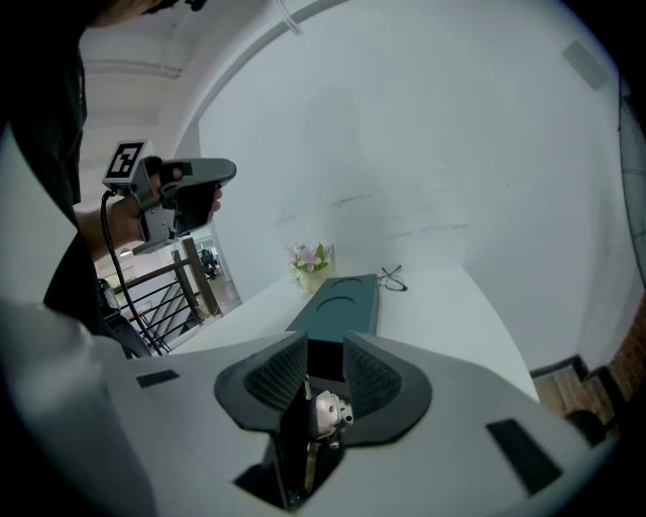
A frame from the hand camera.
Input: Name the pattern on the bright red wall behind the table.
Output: The wall behind the table is white rather than bright red, and it has only a few scuff marks.
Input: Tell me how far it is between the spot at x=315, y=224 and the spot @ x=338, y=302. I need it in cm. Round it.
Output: 41 centimeters
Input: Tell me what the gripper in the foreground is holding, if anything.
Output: The gripper does not appear to be holding anything.
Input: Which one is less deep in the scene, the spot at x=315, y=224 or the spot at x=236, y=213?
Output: the spot at x=315, y=224
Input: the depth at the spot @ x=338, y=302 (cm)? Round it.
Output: 32 centimeters
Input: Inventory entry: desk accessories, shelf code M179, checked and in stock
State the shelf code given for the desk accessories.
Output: The shelf code for the desk accessories is M179.
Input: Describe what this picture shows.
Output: A wide-angle view from a gripper shows a white table against a white wall with a dark green flat-topped object, a pair of glasses and a small pot of flowers on it, while a person on the left holds a grey handheld device with a black-and-white marker.
